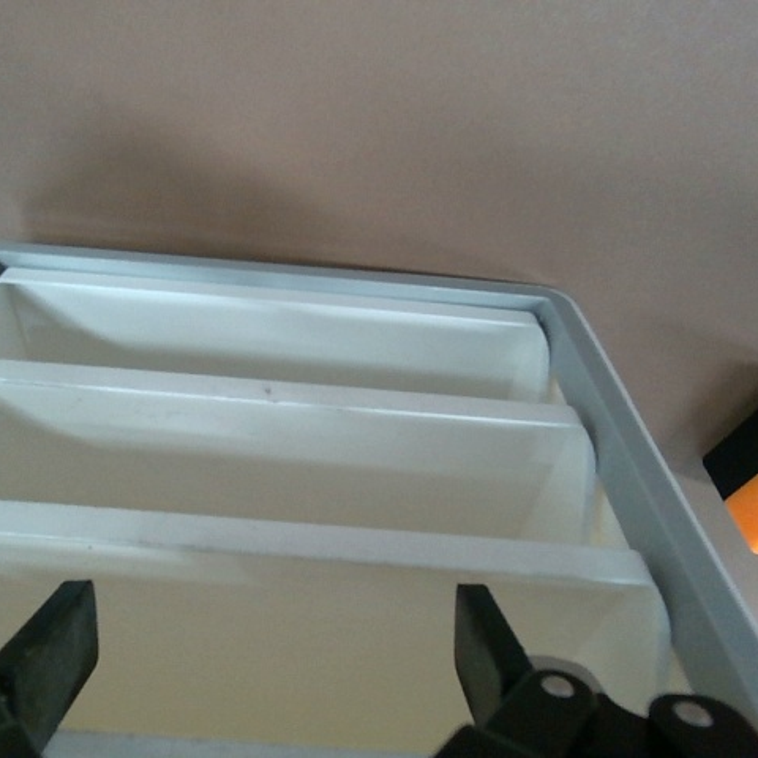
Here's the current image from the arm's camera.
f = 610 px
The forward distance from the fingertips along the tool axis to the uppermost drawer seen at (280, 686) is 1.9in.
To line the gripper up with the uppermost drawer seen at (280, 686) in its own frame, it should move 0.1in to the left and 2.0in down.
